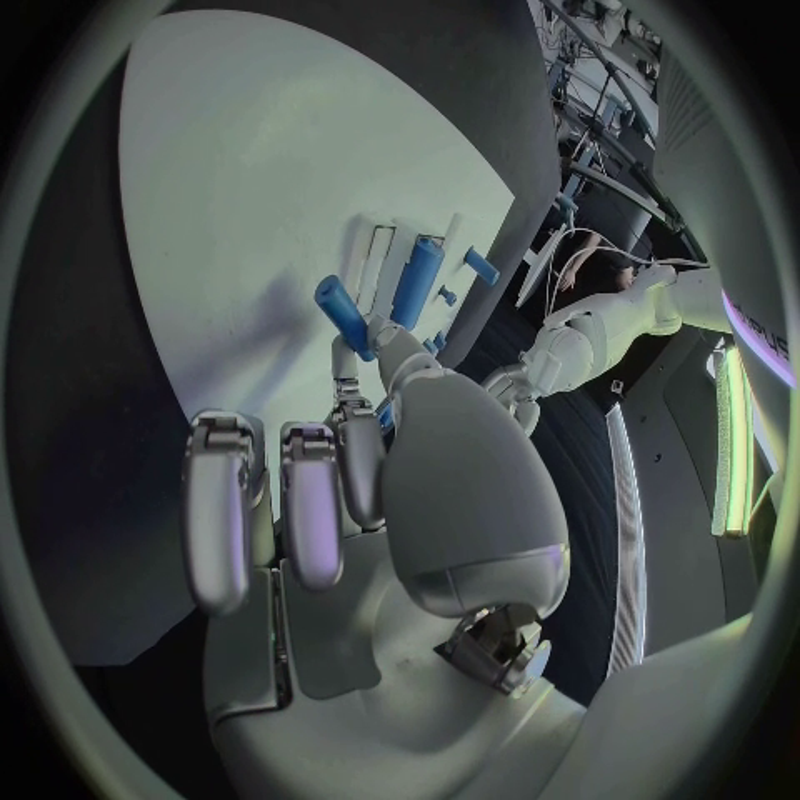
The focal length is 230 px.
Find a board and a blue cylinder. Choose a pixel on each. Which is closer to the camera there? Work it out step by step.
Board: at (232, 185), depth ≈ 5.9 cm
Blue cylinder: at (417, 277), depth ≈ 15.5 cm
Compare the depths: 5.9 < 15.5
Closer: board
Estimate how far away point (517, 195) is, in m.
0.263
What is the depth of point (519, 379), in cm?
36.1
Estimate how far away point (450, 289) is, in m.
0.278
